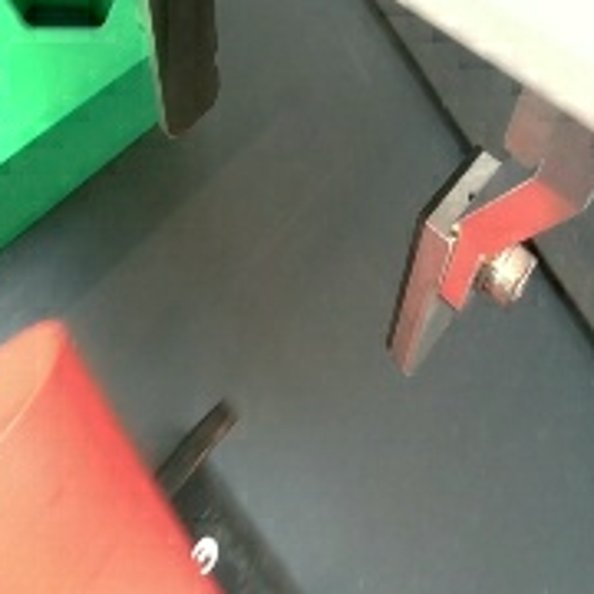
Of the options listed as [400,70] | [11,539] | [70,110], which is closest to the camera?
[11,539]

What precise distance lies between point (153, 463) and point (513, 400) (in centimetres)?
19.4

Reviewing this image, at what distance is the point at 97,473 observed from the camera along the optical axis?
0.110 meters

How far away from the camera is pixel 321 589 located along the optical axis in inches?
9.00

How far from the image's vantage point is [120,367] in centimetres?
21.9

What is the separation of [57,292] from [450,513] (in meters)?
0.203

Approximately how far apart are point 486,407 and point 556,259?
0.083 m

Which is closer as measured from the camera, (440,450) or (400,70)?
(440,450)

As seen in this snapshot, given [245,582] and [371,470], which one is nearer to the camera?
[245,582]

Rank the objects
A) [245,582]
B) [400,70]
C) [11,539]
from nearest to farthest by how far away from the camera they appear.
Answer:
[11,539] < [245,582] < [400,70]

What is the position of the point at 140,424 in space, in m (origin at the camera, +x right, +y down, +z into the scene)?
(-0.067, 0.041, 0.217)

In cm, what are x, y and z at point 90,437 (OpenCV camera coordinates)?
(-4.5, 2.3, 10.9)

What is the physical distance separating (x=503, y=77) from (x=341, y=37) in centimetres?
9.3

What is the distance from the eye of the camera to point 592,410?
1.008 feet

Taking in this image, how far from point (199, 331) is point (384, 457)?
0.101 metres

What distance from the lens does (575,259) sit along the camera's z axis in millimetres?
306

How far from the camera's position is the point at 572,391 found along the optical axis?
1.001 ft

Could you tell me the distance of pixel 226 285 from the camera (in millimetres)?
245

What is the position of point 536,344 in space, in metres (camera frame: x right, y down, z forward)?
(0.137, 0.021, 0.303)

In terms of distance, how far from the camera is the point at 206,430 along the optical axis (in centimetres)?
15.8

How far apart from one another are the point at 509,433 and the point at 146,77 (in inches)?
8.98

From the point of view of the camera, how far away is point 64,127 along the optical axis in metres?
0.188

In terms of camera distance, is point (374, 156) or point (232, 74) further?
point (374, 156)
